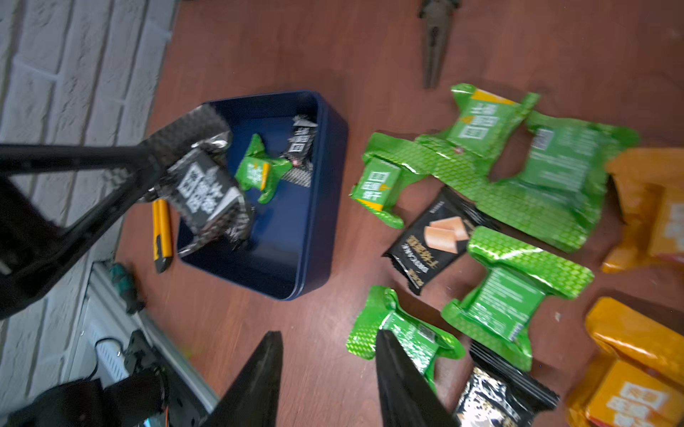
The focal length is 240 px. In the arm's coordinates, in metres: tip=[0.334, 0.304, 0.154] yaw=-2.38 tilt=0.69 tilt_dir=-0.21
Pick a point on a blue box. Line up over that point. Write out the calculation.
Blue box: pixel (283, 265)
Spot straight below the gripper: (399, 283)
Gap right in the image ≈ -0.132 m
Gap up in the image ≈ 0.007 m
Image right, in the arm's axes = (cos(yaw), sin(yaw)) = (cos(-2.38), sin(-2.38)) = (-0.724, -0.690)
Image up, in the arm's axes = (-sin(yaw), cos(yaw)) = (0.690, -0.724)
Move = gap right × image right + gap up × image up = -0.132 × (-0.724, -0.690) + 0.007 × (0.690, -0.724) = (0.100, 0.086) m
Goal = tip + move = (0.334, 0.304) + (0.100, 0.086) = (0.434, 0.390) m
Distance to move = √(0.100² + 0.086²) = 0.132 m
Lined up before moving (within 0.02 m)? 0.132 ≥ 0.02, so no
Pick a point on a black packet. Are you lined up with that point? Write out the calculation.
Black packet: pixel (416, 257)
Spot straight below the gripper: (399, 283)
Gap right in the image ≈ 0.018 m
Gap up in the image ≈ 0.025 m
Image right, in the arm's axes = (cos(yaw), sin(yaw)) = (cos(-2.38), sin(-2.38)) = (-0.724, -0.690)
Image up, in the arm's axes = (-sin(yaw), cos(yaw)) = (0.690, -0.724)
Move = gap right × image right + gap up × image up = 0.018 × (-0.724, -0.690) + 0.025 × (0.690, -0.724) = (0.004, -0.031) m
Goal = tip + move = (0.334, 0.304) + (0.004, -0.031) = (0.338, 0.273) m
Distance to move = √(0.004² + (-0.031)²) = 0.031 m
Lined up (within 0.02 m)? 0.031 ≥ 0.02, so no
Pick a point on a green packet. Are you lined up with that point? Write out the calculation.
Green packet: pixel (528, 274)
Spot straight below the gripper: (399, 283)
Gap right in the image ≈ 0.094 m
Gap up in the image ≈ 0.016 m
Image right, in the arm's axes = (cos(yaw), sin(yaw)) = (cos(-2.38), sin(-2.38)) = (-0.724, -0.690)
Image up, in the arm's axes = (-sin(yaw), cos(yaw)) = (0.690, -0.724)
Move = gap right × image right + gap up × image up = 0.094 × (-0.724, -0.690) + 0.016 × (0.690, -0.724) = (-0.057, -0.076) m
Goal = tip + move = (0.334, 0.304) + (-0.057, -0.076) = (0.277, 0.228) m
Distance to move = √((-0.057)² + (-0.076)²) = 0.095 m
Lined up (within 0.02 m)? 0.095 ≥ 0.02, so no
